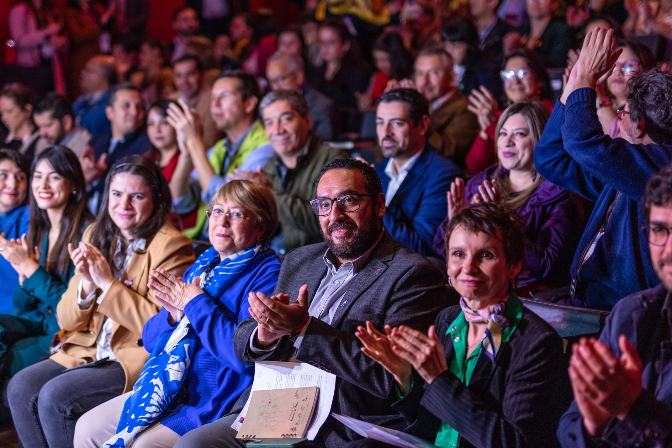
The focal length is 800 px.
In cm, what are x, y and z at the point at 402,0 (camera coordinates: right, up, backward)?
(57, 192, -696)

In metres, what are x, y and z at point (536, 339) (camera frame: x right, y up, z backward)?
(0.44, -0.25, -1.74)

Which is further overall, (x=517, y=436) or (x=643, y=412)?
(x=517, y=436)

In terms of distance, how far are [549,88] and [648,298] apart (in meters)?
2.31

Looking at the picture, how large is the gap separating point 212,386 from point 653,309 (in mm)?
1364

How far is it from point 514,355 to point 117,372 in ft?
5.12

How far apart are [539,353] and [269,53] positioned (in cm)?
493

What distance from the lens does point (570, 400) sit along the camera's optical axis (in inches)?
71.6

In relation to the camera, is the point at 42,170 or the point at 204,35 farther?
the point at 204,35

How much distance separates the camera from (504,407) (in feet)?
5.66

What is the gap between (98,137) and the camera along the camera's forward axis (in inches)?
198

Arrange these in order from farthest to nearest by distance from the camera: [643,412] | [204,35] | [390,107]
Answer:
[204,35] > [390,107] > [643,412]

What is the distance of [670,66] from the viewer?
3957 millimetres

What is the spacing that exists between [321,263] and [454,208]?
63 cm

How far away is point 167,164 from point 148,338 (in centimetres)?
182

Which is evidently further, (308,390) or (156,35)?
(156,35)

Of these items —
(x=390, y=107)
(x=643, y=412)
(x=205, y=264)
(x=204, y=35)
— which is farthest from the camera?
(x=204, y=35)

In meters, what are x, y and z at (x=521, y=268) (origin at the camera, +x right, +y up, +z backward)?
(0.58, -0.14, -2.50)

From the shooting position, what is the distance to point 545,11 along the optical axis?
16.8 ft

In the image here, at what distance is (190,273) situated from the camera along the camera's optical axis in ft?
8.69

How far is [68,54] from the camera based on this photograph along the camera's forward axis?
23.7 ft

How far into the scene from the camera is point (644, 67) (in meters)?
3.19

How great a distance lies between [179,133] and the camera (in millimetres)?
3953
